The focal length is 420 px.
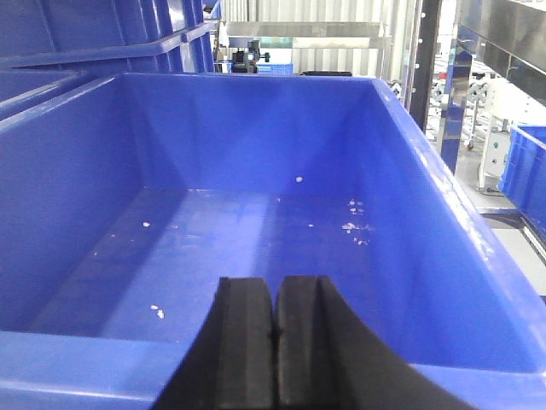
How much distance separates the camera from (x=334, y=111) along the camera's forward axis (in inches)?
21.14

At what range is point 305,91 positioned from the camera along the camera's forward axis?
20.85 inches

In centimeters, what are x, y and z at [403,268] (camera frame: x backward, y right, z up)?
(-32.1, 10.0, -5.9)

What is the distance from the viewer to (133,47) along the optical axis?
549 mm

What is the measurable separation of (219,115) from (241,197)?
115 millimetres

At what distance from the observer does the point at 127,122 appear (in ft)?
1.807

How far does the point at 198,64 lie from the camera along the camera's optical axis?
743 millimetres

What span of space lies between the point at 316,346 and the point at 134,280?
1.230ft

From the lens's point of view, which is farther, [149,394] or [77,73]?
[77,73]

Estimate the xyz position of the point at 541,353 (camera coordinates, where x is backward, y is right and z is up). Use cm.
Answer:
(-14.4, 9.2, -5.5)

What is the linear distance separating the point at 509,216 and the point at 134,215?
81.0 cm

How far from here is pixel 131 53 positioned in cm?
55.1

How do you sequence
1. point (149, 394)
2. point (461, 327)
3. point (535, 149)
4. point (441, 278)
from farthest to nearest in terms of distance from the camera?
point (535, 149) > point (441, 278) > point (461, 327) > point (149, 394)

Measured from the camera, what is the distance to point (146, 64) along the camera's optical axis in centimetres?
56.3

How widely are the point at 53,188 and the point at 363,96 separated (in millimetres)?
360

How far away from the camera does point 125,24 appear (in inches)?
21.71

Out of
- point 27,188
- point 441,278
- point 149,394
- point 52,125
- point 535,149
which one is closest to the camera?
point 149,394

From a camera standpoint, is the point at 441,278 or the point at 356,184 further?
the point at 356,184

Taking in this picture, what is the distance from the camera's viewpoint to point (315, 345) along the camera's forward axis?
0.279 ft

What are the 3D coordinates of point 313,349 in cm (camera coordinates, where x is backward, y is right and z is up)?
(-8.4, 0.8, -3.2)

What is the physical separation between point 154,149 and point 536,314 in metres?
0.504

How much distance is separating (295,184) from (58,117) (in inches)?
11.90

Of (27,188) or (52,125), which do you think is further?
(52,125)
